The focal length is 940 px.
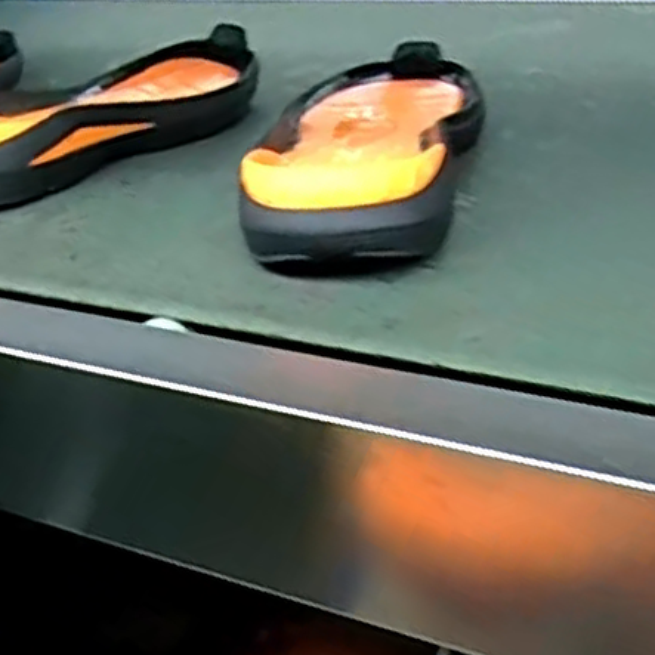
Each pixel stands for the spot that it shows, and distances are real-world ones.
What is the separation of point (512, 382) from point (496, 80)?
39.5 cm

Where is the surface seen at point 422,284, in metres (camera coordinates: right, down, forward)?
(0.041, -0.019, 0.438)

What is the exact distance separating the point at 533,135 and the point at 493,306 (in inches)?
9.18

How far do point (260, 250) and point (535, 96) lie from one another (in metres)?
0.315

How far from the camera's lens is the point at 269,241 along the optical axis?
1.458 ft

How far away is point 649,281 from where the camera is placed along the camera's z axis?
1.441 feet

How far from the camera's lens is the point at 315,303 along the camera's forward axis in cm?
42.3

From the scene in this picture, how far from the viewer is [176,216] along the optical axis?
522mm

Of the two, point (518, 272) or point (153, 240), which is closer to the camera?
point (518, 272)

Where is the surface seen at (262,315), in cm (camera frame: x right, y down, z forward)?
(-2.9, -0.5, 41.1)

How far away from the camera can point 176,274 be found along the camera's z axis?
0.454 m

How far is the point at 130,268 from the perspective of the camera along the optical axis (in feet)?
1.527

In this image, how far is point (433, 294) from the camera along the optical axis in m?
0.428

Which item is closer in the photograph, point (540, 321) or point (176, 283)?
point (540, 321)

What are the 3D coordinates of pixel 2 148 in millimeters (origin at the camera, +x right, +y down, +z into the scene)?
(-186, -103, 520)

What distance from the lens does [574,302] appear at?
42.1 cm

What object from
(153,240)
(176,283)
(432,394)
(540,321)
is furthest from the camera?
(153,240)

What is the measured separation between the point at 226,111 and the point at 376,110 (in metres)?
0.101

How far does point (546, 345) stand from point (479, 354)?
2.7 cm

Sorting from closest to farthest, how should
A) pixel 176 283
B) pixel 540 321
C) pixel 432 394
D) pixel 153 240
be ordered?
pixel 432 394 → pixel 540 321 → pixel 176 283 → pixel 153 240

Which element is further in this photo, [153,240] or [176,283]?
[153,240]

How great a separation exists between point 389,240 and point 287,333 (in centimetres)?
6.7

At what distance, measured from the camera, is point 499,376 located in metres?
0.375
